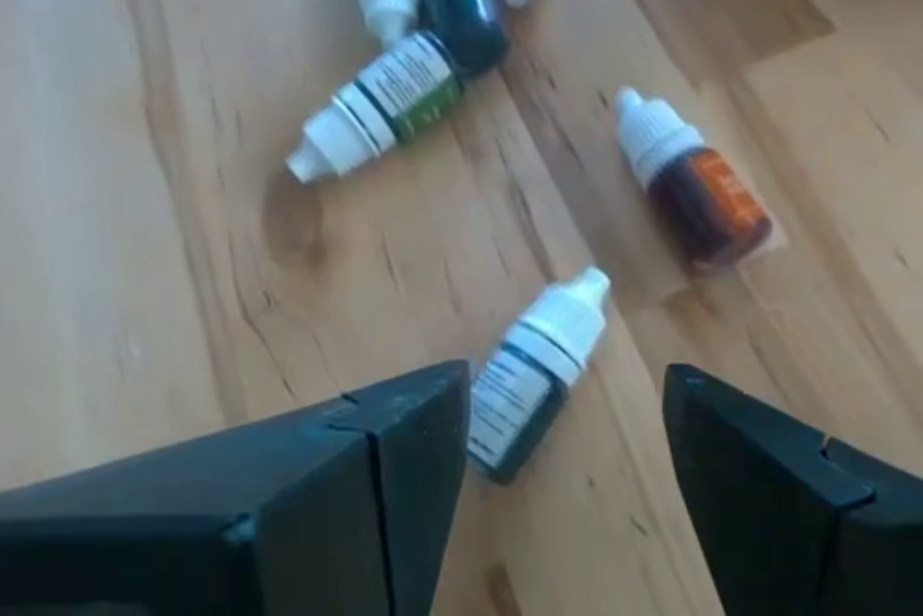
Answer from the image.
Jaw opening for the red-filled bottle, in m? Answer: 0.017 m
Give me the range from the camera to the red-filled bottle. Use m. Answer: 0.127 m
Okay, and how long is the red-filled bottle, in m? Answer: 0.050 m
